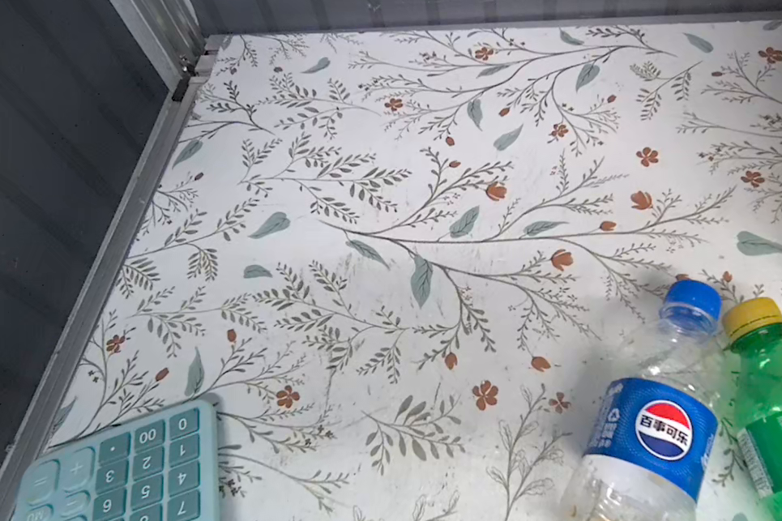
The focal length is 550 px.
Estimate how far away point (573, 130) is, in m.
0.433
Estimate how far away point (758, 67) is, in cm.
44.2
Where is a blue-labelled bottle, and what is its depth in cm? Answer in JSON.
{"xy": [630, 500], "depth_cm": 24.4}
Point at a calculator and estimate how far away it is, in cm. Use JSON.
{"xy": [117, 517], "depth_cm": 30.6}
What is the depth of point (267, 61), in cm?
51.0
